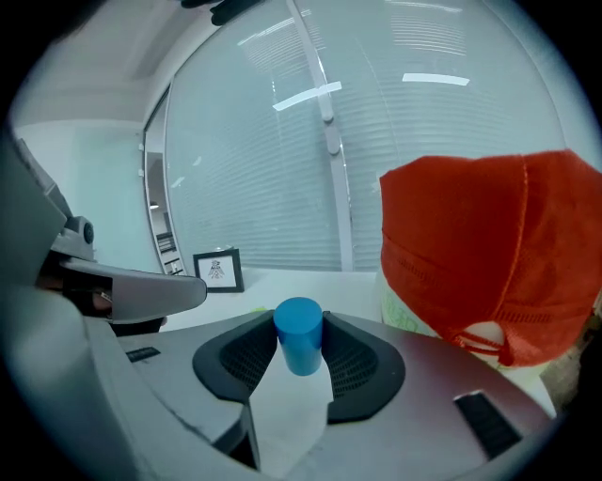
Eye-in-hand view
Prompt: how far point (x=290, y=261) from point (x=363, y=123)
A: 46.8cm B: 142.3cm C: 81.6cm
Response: A: 46.8cm

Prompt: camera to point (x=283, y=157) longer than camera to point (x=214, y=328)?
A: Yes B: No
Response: A: Yes

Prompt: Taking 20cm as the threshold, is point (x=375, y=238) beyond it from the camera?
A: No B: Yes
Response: B: Yes

